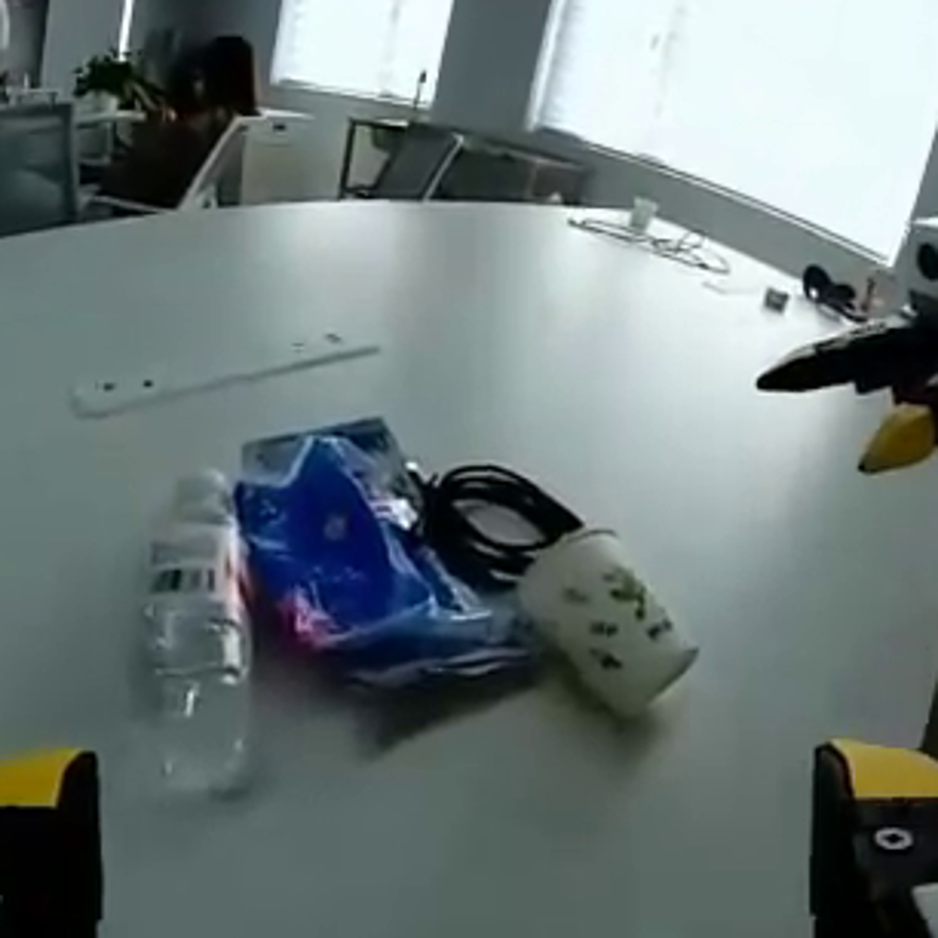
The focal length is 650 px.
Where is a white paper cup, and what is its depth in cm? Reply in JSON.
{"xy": [583, 599], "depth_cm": 30.8}
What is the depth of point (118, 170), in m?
1.936
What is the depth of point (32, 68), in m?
3.991
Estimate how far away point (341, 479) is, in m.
0.348
